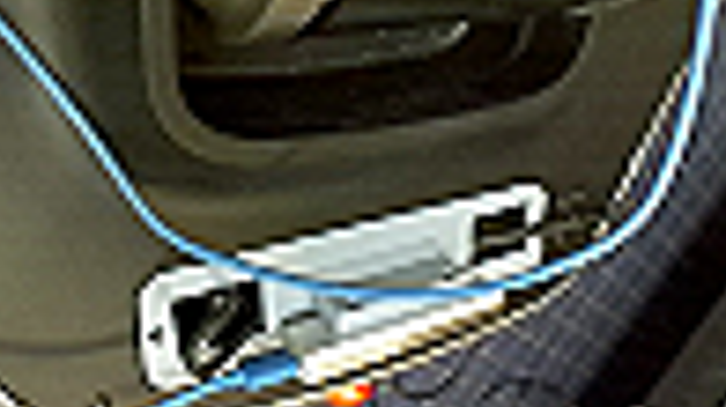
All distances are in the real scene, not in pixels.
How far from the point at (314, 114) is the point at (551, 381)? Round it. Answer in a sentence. A straight line from the point at (551, 381) to the point at (314, 114) would be 100 centimetres long.
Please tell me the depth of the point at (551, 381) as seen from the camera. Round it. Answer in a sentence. The camera sees the point at (551, 381) at a depth of 115 centimetres.
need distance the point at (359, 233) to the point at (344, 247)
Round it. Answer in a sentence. The 3D distance between the point at (359, 233) and the point at (344, 247) comes to 1 centimetre.
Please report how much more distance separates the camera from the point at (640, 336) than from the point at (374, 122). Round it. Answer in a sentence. Relative to the point at (374, 122), the point at (640, 336) is further back by 98 centimetres.
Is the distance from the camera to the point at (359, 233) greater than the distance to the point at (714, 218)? no
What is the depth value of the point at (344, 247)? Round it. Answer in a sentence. The range from the camera to the point at (344, 247) is 31 centimetres.
